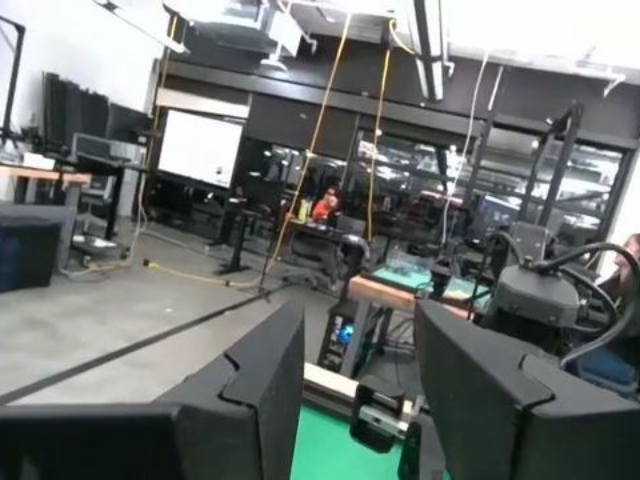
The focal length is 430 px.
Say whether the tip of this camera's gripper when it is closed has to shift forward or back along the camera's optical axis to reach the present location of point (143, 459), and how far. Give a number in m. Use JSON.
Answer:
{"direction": "back", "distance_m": 0.073}

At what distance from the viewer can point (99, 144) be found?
3.65 metres

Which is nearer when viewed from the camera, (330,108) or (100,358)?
(100,358)

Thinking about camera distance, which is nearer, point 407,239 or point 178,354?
point 178,354

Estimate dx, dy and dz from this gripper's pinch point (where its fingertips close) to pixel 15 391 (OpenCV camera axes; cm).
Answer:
(-137.0, 65.5, 179.2)

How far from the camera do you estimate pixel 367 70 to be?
16.328 ft

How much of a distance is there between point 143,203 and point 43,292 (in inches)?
105.13

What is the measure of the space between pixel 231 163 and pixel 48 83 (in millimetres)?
2023

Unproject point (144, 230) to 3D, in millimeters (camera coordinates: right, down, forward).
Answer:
(-2278, -129, 5601)

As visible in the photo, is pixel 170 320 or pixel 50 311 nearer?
pixel 50 311

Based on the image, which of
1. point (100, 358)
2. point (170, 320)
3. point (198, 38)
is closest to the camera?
point (100, 358)

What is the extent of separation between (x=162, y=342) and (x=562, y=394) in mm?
2934

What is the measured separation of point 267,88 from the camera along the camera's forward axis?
521.6 centimetres

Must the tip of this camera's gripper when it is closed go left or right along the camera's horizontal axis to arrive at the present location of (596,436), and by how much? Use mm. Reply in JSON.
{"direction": "right", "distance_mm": 20}

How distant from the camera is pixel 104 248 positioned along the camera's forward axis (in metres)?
3.94

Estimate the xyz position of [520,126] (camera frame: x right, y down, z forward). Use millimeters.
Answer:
(2189, -1244, 4699)

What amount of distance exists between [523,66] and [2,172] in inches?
193.17

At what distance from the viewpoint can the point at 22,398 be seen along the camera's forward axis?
1863 millimetres

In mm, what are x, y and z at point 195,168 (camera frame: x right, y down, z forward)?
(-1571, -898, 5447)

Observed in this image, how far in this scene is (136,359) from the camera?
2444 mm

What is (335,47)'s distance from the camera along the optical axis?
506.7cm

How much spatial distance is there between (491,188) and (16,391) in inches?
178.21

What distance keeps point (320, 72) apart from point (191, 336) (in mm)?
3516

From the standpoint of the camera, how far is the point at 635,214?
4.33 meters

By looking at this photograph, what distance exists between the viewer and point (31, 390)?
6.333 ft

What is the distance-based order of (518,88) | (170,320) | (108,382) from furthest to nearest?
(518,88)
(170,320)
(108,382)

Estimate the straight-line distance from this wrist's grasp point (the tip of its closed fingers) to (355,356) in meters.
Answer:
2.05
